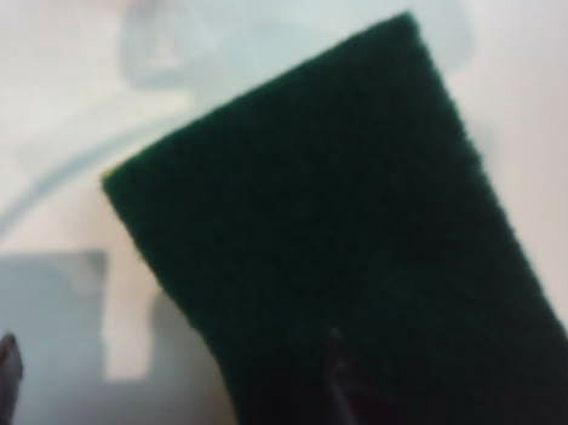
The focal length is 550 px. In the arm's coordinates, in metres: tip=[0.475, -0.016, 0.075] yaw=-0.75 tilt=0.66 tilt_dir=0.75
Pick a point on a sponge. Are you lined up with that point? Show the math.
Sponge: at (327, 207)
Spot straight below the gripper: (175, 320)
Gap right in the image ≈ 0.029 m
Gap up in the image ≈ 0.027 m
Image right, in the arm's axes = (cos(yaw), sin(yaw)) = (cos(-0.75), sin(-0.75)) = (0.732, -0.682)
Image up, in the arm's axes = (-sin(yaw), cos(yaw)) = (0.682, 0.732)
Move = gap right · image right + gap up · image up = 0.029 · (0.732, -0.682) + 0.027 · (0.682, 0.732) = (0.040, 0.000) m
Goal = tip + move = (0.475, -0.016) + (0.040, 0.000) = (0.515, -0.016) m
Length of the move = √(0.040² + 0.000²) = 0.040 m
Lined up (within 0.02 m)? 0.040 ≥ 0.02, so no
